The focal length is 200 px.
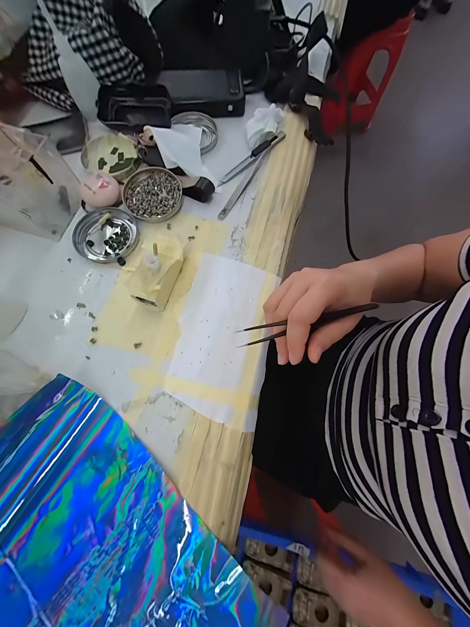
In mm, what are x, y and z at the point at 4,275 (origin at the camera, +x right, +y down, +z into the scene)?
(-282, -47, 250)

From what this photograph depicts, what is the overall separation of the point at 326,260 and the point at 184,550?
1.179 metres

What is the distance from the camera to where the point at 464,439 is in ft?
0.503

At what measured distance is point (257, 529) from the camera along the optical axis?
0.383 m

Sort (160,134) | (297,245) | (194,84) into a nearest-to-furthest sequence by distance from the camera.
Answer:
(160,134) → (194,84) → (297,245)

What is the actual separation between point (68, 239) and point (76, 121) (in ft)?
0.682

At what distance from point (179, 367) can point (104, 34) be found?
446 mm

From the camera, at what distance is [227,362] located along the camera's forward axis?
0.233 m

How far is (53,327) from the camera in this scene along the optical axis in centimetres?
23.9

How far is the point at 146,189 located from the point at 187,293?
16.3 centimetres

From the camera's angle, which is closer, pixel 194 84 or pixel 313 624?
pixel 194 84

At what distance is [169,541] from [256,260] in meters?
0.301

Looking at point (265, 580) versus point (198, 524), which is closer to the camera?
point (198, 524)

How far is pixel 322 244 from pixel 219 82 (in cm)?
89.5

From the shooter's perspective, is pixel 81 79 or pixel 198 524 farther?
pixel 81 79

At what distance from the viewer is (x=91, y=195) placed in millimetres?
264

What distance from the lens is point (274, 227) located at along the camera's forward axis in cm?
28.4

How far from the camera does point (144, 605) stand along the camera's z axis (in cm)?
17.0

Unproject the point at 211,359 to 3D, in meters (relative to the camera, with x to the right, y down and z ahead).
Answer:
(-0.027, 0.052, 0.233)

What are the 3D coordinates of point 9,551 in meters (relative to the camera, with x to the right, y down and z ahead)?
(-0.200, 0.210, 0.181)

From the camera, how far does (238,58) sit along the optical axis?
15.57 inches

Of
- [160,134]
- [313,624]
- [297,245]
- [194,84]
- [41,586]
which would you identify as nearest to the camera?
[41,586]

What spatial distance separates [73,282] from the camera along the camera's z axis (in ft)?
0.836
